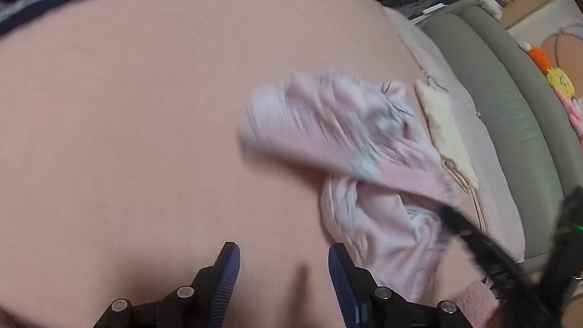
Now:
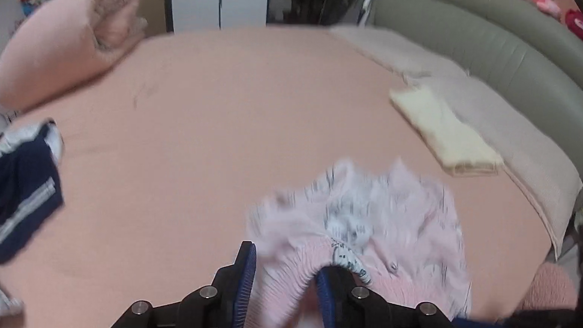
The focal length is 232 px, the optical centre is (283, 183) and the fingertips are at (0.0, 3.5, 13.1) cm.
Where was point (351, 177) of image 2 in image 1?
[401, 95]
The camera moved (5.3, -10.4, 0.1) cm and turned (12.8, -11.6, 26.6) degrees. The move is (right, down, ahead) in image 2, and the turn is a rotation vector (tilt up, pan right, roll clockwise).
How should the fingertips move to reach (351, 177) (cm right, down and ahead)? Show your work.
In image 1: (401, 95)
Lens distortion: too large to triangulate
Depth ≈ 21.0 cm
Right of the camera ≈ 6.3 cm
Down from the camera ≈ -0.6 cm
From the fingertips = (right, down, depth) - fingertips = (6.3, -0.6, 21.0) - (0.0, 3.5, 13.1) = (6.3, -4.1, 7.9) cm
Between the fingers? no
